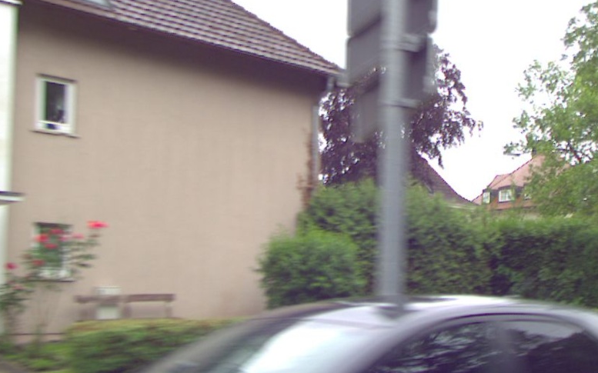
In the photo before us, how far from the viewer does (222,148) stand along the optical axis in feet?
55.1

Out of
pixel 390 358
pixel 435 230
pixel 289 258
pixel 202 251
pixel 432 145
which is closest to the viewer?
pixel 390 358

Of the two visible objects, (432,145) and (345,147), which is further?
(432,145)

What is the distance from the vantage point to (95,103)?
50.2 ft

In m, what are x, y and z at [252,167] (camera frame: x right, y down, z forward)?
(-1.01, -0.39, 17.19)

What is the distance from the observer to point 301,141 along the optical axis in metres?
18.0

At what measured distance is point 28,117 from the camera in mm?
14507

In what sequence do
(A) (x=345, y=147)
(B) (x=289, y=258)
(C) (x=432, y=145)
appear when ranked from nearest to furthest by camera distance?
(B) (x=289, y=258) → (A) (x=345, y=147) → (C) (x=432, y=145)

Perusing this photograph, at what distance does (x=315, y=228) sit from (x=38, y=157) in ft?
17.7

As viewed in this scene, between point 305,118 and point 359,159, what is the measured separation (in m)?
33.9

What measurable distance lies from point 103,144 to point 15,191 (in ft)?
12.1

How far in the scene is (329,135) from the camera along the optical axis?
57.4 meters

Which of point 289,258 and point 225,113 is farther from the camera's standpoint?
point 225,113

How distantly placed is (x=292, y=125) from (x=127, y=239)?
4772 millimetres

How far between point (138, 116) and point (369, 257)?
5770mm

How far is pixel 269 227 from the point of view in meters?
17.3

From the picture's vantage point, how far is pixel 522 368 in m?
4.29

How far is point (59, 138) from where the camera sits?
48.6 ft

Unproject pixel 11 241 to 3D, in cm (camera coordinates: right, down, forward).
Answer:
(-520, 97, 1410)

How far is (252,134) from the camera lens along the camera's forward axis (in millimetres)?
17260

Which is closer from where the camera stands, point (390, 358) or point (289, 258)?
point (390, 358)

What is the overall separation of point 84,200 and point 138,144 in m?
1.59

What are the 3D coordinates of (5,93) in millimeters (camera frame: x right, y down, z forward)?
(-5066, -1514, 13752)
